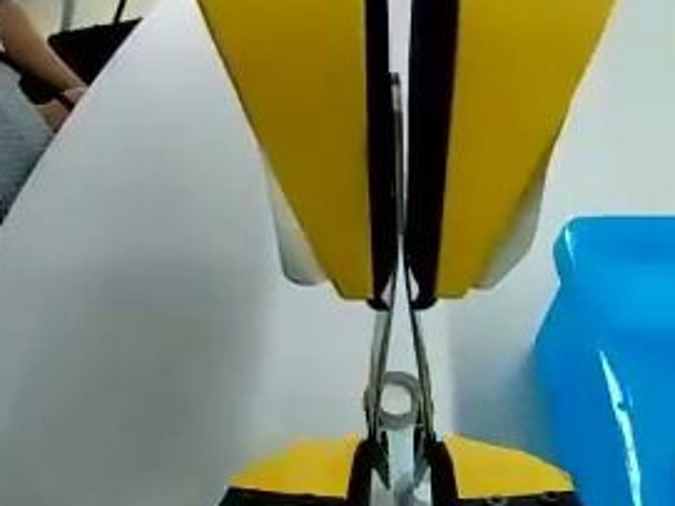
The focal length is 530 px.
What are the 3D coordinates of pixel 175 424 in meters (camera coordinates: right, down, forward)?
(-0.051, 0.054, 0.153)

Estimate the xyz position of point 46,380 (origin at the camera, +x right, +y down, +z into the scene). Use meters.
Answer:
(-0.102, 0.046, 0.161)

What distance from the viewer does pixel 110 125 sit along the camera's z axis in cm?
25.2

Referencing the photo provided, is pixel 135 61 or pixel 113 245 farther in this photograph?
pixel 135 61

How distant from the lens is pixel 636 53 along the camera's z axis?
0.306 m

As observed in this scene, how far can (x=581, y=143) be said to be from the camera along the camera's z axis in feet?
0.781

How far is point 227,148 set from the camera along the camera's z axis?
238 millimetres

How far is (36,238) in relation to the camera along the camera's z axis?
202 millimetres

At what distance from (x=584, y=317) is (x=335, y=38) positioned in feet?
0.323

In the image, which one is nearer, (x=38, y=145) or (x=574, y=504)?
(x=574, y=504)

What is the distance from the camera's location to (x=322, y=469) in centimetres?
9.2

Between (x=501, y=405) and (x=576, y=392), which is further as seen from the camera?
(x=501, y=405)

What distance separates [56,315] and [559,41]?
0.189 m

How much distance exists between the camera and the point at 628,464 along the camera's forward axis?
92 mm

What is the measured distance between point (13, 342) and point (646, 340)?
9.01 inches

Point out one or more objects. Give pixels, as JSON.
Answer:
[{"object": "tweezers", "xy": [422, 365]}]

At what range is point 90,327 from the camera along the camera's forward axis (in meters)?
0.175

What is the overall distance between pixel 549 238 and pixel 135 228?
16.8 cm
